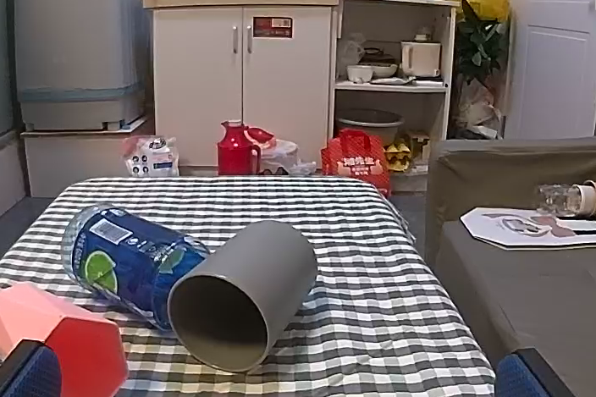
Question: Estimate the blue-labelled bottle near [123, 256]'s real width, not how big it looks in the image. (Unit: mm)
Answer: roughly 64 mm

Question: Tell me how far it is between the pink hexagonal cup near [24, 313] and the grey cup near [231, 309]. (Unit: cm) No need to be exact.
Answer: roughly 15 cm

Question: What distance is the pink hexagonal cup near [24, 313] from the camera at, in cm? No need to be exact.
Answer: roughly 27 cm

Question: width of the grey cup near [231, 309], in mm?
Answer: roughly 65 mm

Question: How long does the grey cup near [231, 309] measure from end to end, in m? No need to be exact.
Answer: roughly 0.11 m

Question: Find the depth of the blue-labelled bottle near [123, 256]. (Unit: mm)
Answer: roughly 351 mm

